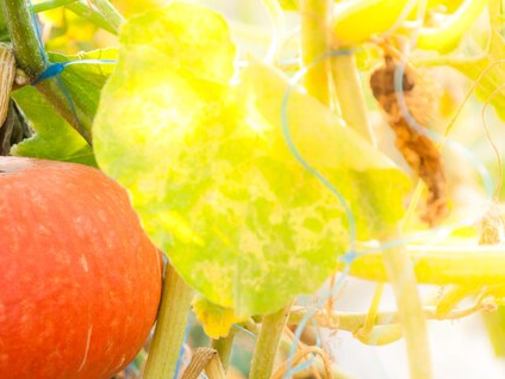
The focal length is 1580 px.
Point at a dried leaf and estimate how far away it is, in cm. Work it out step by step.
Pixel: (411, 135)
Edges: (386, 57), (443, 217)
Span in the image = √((443 - 386)² + (217 - 57)²) = 170 px
Physical span ≈ 9.8 cm
Depth = focal length · physical span / span in the image = 1580 · 9.8 / 170 = 91.1 cm
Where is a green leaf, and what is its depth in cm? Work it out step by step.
Pixel: (51, 120)
Edges: (37, 157), (98, 50)
Span in the image = √((98 - 37)² + (157 - 50)²) = 123 px
Physical span ≈ 7.9 cm
Depth = focal length · physical span / span in the image = 1580 · 7.9 / 123 = 101.5 cm
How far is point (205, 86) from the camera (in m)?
0.799
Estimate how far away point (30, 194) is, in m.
0.890
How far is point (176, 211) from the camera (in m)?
0.792
